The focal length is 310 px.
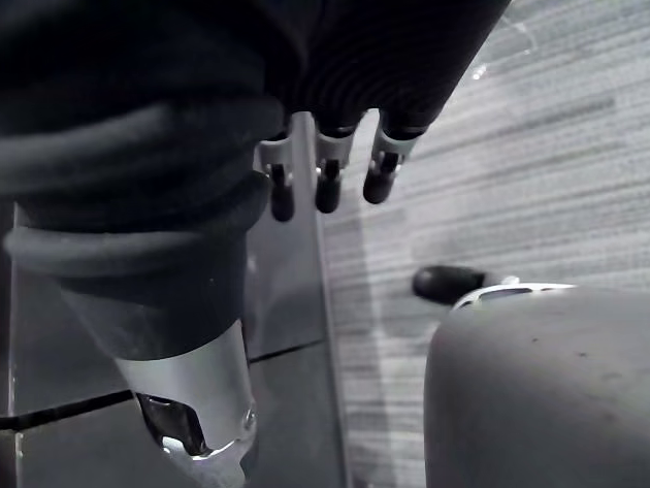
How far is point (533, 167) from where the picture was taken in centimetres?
52.3

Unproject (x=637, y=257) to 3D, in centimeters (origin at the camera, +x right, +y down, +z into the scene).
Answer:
(45.4, 2.0, 46.5)

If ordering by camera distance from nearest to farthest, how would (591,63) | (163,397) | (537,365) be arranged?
(163,397)
(537,365)
(591,63)

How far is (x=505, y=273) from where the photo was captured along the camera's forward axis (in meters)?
0.523

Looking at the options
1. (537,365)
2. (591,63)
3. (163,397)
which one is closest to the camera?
(163,397)

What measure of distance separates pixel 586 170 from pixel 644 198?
8.4 centimetres

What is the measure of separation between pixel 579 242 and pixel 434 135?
289mm

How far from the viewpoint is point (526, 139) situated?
0.531 m

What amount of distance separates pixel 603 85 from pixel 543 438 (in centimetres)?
63.4

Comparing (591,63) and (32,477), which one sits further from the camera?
(591,63)

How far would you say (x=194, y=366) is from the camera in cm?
6.5

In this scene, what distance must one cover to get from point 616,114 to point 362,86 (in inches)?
24.08

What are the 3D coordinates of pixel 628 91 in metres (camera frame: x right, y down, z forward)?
(0.455, -0.229, 0.483)

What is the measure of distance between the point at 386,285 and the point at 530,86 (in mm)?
409

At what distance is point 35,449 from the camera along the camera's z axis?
0.108m

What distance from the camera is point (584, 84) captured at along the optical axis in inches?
19.96

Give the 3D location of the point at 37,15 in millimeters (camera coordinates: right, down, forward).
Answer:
(-30, -24, 32)

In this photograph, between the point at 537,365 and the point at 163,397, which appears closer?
the point at 163,397

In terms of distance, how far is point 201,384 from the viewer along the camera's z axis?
6.7cm

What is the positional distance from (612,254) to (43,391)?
2.124 ft

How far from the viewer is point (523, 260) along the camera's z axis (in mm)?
515

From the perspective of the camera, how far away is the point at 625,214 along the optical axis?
0.473m

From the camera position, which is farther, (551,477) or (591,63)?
(591,63)
